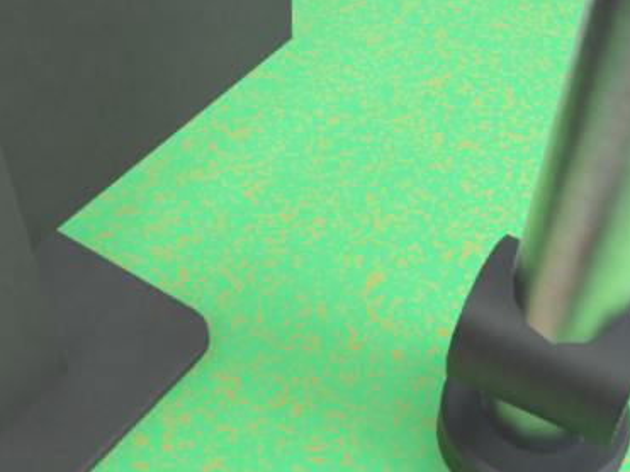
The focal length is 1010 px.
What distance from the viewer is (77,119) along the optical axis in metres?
0.560

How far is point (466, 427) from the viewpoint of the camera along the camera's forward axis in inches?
21.82

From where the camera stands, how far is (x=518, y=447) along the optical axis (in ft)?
1.784

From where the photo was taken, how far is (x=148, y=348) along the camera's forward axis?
0.621 meters

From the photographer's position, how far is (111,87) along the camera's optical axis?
1.879 ft

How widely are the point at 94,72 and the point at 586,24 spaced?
27.4 centimetres

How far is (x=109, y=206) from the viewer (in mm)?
723

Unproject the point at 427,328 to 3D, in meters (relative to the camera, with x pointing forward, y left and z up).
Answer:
(0.647, -0.072, -0.060)

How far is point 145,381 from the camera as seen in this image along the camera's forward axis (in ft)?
1.981

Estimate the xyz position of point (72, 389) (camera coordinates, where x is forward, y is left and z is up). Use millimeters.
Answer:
(599, 144, -91)

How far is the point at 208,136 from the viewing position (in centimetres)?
77.6

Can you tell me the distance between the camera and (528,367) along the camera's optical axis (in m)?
0.487

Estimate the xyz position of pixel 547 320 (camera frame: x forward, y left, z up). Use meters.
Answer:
(0.476, -0.110, -0.040)
